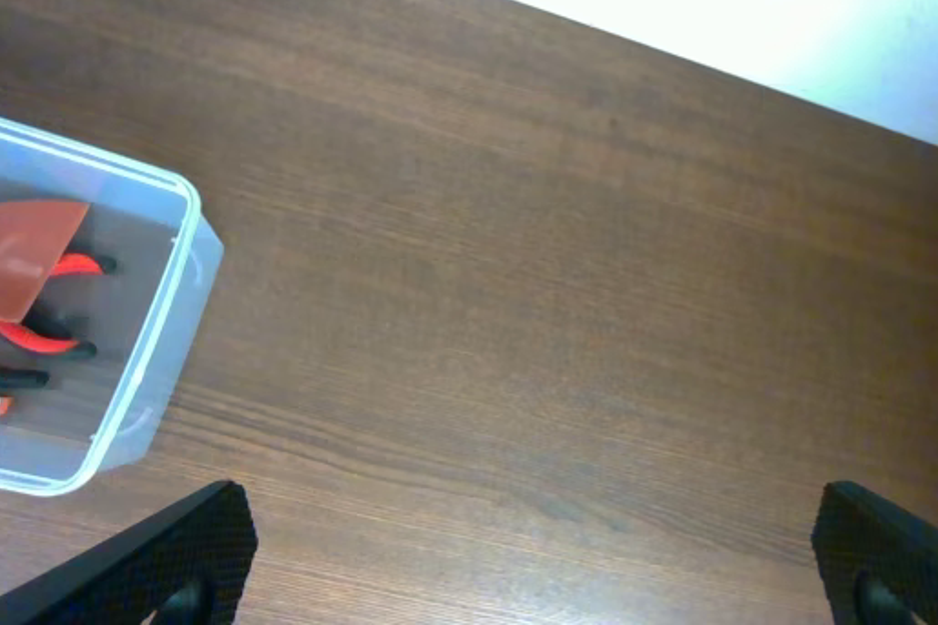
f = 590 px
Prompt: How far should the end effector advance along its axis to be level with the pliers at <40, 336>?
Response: Still 10.9 inches.

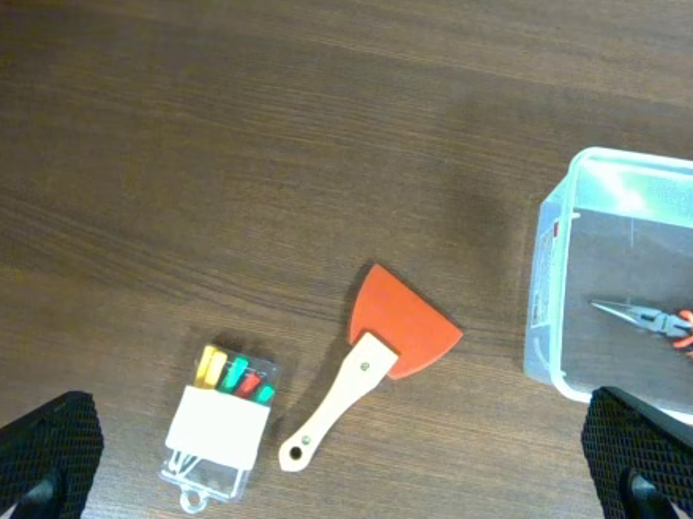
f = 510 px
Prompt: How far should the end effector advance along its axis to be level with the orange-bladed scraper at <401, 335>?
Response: Still 11.3 inches.

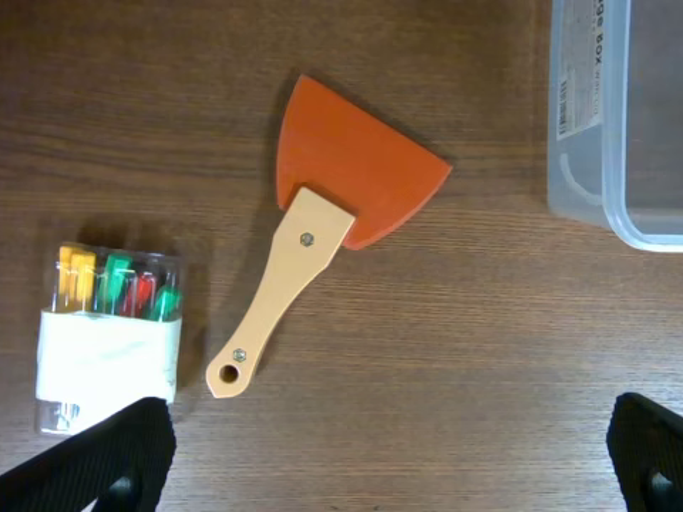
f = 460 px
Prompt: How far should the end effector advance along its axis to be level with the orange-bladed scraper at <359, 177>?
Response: Still 7.0 inches.

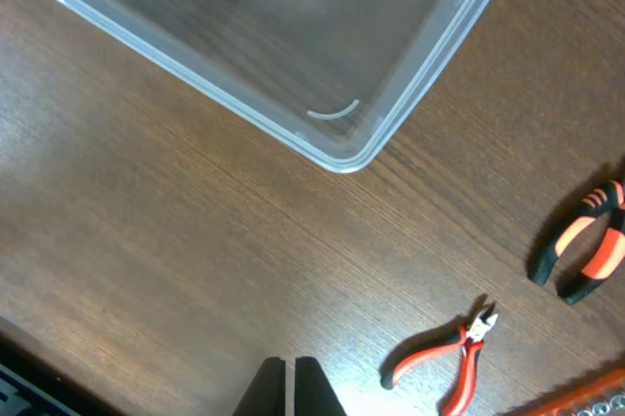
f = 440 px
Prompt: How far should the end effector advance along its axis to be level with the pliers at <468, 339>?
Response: Still 8.3 inches.

